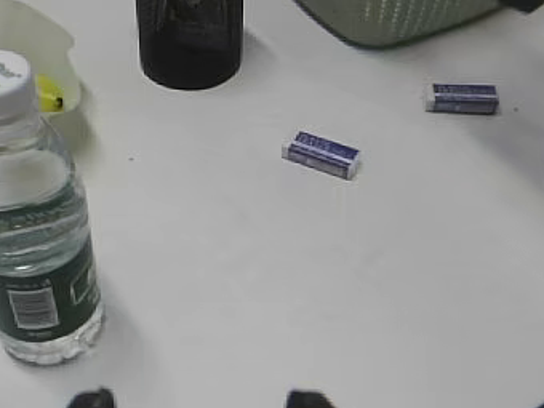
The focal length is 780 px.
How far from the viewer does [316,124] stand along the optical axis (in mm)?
559

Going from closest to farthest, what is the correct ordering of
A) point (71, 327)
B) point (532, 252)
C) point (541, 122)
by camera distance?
point (71, 327)
point (532, 252)
point (541, 122)

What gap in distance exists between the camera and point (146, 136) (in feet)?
1.772

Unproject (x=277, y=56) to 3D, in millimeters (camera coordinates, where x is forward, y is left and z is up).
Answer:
(616, -4, 113)

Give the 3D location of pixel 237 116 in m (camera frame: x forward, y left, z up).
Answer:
(0.562, 0.025, 0.062)

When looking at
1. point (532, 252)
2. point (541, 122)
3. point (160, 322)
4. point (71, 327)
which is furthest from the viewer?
point (541, 122)

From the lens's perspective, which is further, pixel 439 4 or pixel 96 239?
pixel 439 4

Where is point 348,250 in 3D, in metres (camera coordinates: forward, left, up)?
(0.478, -0.045, -0.028)

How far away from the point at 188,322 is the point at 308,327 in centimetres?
6.6

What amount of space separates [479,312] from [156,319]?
0.585ft

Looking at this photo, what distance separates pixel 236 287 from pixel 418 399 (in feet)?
0.379

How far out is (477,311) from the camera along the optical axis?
0.451 meters

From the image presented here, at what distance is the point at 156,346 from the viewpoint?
1.371ft

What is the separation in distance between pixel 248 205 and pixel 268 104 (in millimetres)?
104

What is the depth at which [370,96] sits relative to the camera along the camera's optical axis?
1.916 feet

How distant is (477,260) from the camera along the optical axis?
47.8 centimetres

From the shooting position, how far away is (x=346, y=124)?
1.840ft

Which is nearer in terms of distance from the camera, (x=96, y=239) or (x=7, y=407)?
(x=7, y=407)

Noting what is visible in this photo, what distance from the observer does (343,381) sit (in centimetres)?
41.2

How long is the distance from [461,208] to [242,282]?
0.150 meters

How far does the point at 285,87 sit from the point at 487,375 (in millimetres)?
262

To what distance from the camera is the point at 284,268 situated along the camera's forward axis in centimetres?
46.4
